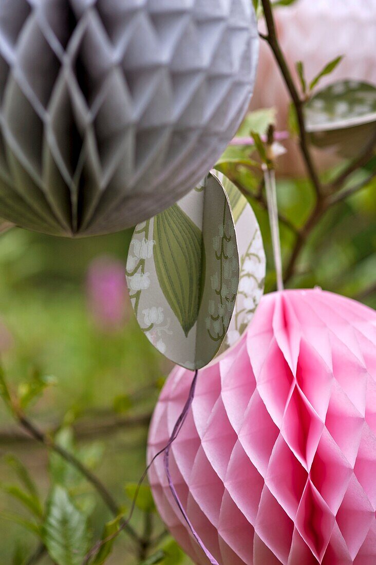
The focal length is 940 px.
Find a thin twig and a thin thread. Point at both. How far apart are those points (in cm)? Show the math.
Thin twig: at (79, 467), depth ≈ 49.4 cm
Thin thread: at (274, 222), depth ≈ 37.9 cm
Difference in the image plane ≈ 15.3 cm
Depth difference = 49.4 − 37.9 = 11.5 cm
Distance = √(difference in the image plane² + depth difference²) = √(15.3² + 11.5²) = 19.1 cm
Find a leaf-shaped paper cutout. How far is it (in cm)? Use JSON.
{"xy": [186, 275], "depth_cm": 31.7}
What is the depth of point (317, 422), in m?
0.322
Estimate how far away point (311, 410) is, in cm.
32.4
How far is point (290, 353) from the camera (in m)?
0.339
